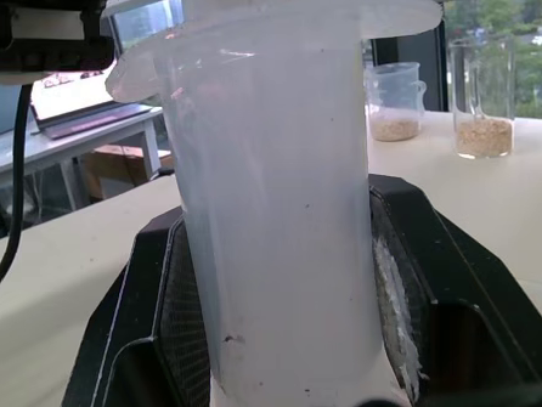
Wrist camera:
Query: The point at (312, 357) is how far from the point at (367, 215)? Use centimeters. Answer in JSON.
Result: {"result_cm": 2.5}
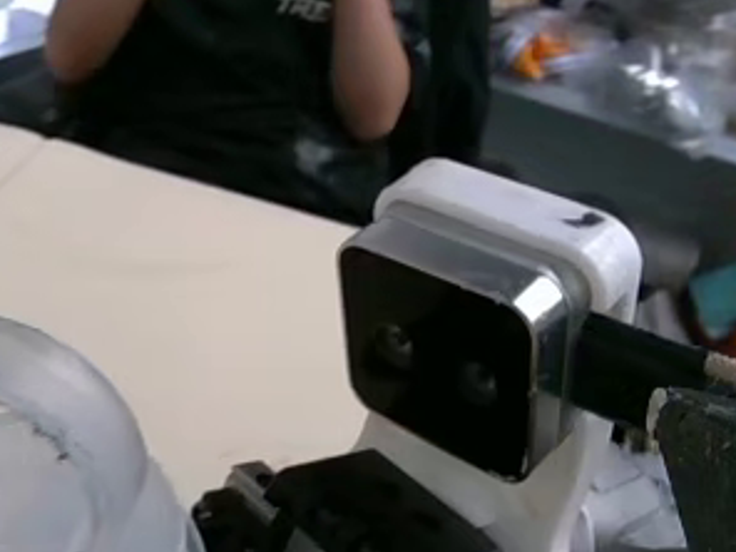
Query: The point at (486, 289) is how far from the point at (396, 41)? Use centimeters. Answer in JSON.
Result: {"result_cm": 98.0}
